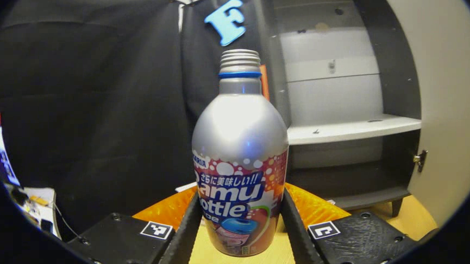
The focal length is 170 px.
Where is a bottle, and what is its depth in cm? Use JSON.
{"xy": [241, 166], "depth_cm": 8.5}
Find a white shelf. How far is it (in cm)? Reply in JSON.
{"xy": [351, 130], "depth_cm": 30.4}
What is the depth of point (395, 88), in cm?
36.8
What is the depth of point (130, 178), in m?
0.64
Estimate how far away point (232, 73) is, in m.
0.10
